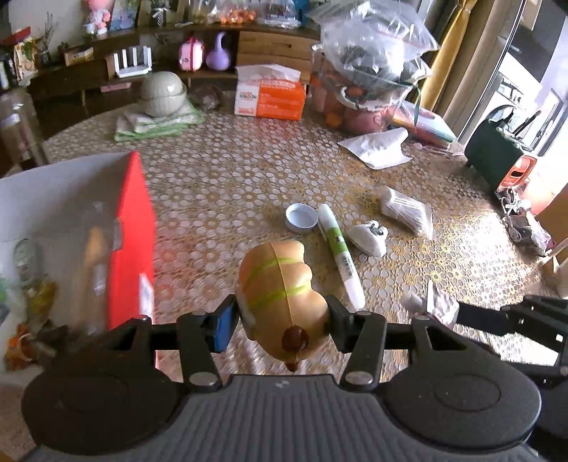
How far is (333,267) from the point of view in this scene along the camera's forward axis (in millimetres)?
307

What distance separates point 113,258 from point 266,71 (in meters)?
0.443

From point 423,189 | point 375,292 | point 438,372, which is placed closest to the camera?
point 438,372

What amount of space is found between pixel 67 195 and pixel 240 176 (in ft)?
0.777

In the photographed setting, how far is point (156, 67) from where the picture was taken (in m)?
1.374

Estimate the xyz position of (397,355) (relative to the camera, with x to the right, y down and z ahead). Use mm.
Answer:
(128, 130, 252)

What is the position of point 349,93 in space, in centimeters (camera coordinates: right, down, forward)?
(13.5, -28.0, 45.8)

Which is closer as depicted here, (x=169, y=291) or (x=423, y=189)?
(x=169, y=291)

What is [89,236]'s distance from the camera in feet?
0.567

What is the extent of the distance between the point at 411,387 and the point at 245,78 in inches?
20.85

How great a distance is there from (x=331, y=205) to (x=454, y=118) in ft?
5.294

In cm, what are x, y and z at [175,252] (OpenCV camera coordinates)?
(-11.9, 1.8, 28.5)

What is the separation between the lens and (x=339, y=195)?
38.7 cm

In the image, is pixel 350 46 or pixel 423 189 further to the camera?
pixel 423 189

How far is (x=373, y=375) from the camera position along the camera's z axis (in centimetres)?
6.0

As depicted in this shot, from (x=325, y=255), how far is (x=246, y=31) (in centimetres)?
149.1

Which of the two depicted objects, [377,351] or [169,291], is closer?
[377,351]

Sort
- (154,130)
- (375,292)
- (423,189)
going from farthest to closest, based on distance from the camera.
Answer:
(423,189), (154,130), (375,292)

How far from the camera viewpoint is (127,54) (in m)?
1.227

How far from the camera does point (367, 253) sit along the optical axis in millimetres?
313

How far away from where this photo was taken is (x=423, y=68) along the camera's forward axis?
0.402 meters

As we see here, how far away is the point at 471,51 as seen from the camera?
0.981 metres

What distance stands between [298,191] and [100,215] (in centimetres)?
26.4
